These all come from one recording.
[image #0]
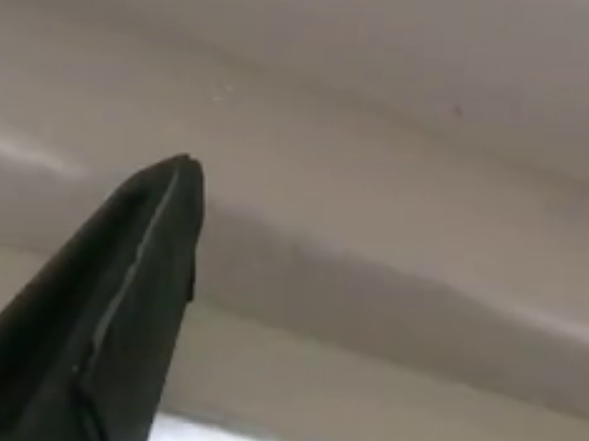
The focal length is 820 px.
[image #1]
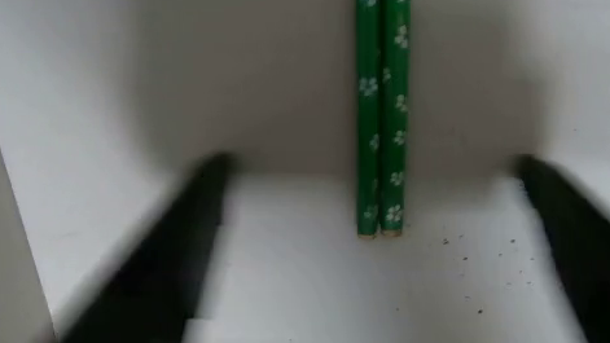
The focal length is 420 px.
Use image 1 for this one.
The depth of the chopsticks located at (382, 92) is 12 centimeters.
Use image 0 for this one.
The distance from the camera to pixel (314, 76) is 24 centimeters.
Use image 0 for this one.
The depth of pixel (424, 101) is 24 centimeters.
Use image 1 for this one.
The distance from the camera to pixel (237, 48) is 12 centimeters.
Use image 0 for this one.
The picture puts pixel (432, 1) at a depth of 23 centimeters.
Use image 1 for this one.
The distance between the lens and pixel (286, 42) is 12 centimeters.
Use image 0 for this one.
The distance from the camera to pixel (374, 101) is 24 centimeters.
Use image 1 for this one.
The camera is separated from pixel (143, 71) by 13 centimeters.
